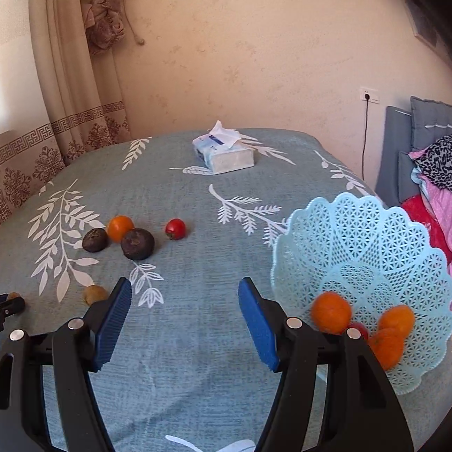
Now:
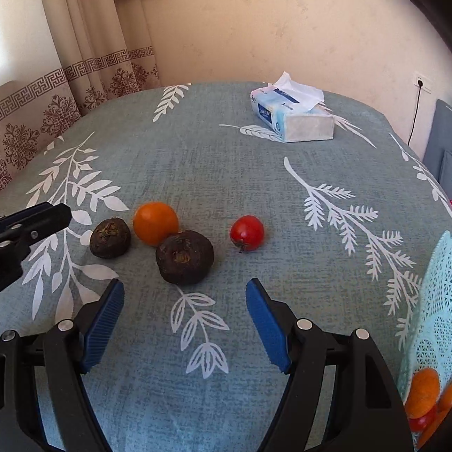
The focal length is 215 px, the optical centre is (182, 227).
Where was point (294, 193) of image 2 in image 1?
[212, 205]
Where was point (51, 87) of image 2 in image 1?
[42, 140]
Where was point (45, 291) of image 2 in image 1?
[49, 278]
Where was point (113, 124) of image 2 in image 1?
[92, 173]
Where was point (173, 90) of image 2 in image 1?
[137, 143]
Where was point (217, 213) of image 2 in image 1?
[160, 222]
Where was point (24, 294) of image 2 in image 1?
[32, 282]
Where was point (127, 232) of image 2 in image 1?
[104, 235]
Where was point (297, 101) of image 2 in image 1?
[222, 143]
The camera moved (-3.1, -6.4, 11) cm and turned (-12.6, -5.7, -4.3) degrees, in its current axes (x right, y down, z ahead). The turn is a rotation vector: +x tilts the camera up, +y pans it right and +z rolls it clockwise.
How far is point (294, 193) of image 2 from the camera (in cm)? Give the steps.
Same point in image 1: (212, 205)
Lens distortion: too large to triangulate
Depth: about 19.5 cm
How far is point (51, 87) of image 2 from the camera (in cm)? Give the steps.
Same point in image 1: (42, 140)
Lens distortion: too large to triangulate
Depth: about 39.5 cm
